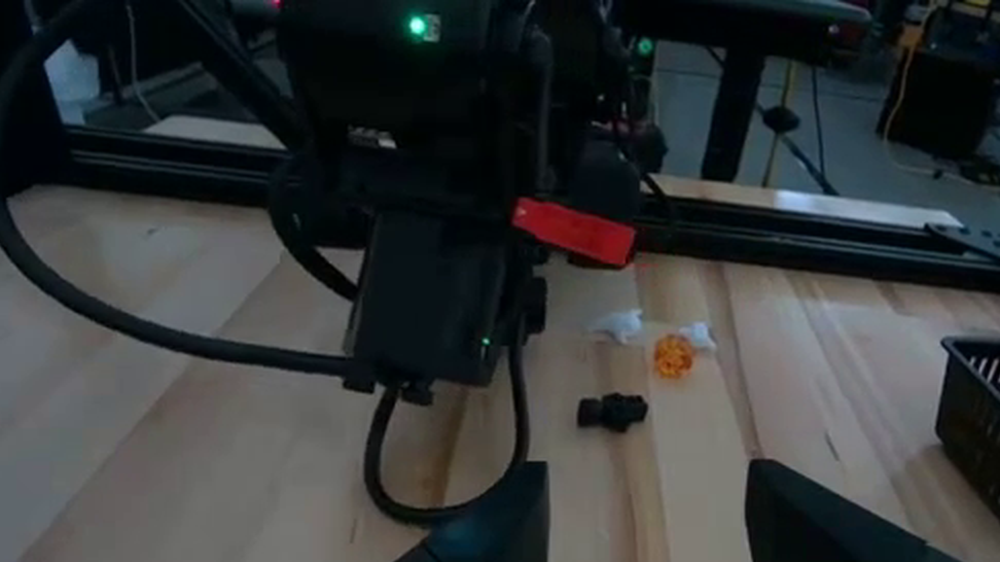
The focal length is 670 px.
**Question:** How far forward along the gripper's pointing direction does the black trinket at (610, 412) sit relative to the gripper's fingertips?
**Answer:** Around 0.201m.

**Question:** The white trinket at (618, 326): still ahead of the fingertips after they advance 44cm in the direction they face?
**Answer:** No.

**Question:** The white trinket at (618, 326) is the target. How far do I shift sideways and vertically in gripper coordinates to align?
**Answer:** Right 0.009m and down 0.061m.

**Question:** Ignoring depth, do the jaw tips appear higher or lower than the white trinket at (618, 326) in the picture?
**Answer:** Lower.

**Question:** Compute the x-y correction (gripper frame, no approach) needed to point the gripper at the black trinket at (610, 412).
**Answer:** Right 0.001m and down 0.077m.

